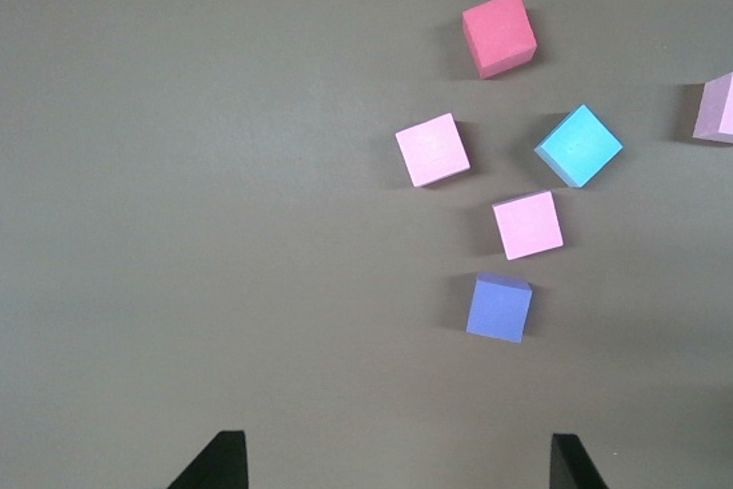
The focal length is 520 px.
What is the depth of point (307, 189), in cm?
62.4
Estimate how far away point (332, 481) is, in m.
0.685
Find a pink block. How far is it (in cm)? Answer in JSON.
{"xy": [496, 25], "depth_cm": 52.2}
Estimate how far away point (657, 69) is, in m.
0.571
